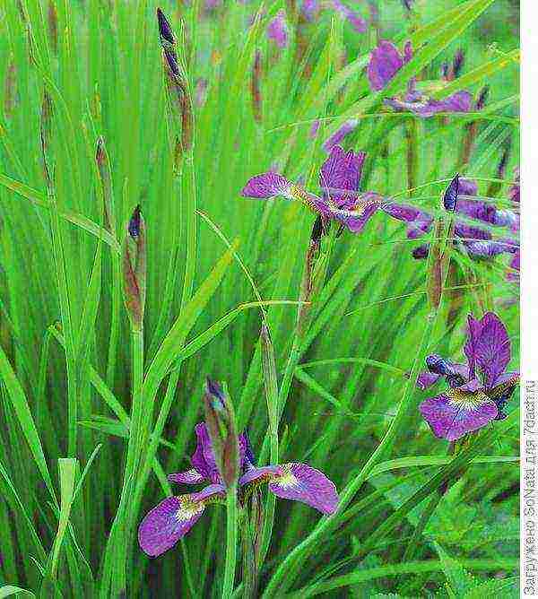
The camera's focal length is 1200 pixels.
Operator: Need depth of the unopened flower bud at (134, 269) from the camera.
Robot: 48.7 centimeters
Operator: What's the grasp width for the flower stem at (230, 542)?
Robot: 0.4 centimeters
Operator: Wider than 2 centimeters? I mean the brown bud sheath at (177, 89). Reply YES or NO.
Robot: NO
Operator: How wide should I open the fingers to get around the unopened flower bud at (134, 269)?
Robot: 0.9 centimeters
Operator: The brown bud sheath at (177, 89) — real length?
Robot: 6.0 centimeters
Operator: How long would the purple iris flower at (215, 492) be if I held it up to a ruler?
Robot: 8.2 centimeters
